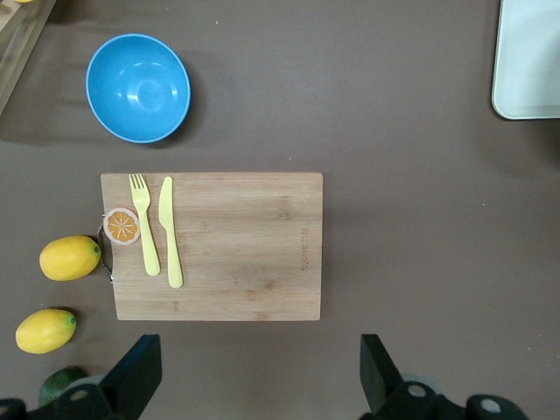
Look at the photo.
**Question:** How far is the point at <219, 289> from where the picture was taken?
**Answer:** About 53.3 centimeters.

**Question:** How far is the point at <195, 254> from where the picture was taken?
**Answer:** About 52.2 centimeters.

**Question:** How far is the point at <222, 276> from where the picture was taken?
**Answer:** About 52.9 centimeters.

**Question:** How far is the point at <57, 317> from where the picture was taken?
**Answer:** About 52.0 centimeters.

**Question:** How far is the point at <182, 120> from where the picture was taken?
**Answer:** About 44.6 centimeters.

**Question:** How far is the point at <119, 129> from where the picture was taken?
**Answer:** About 45.4 centimeters.

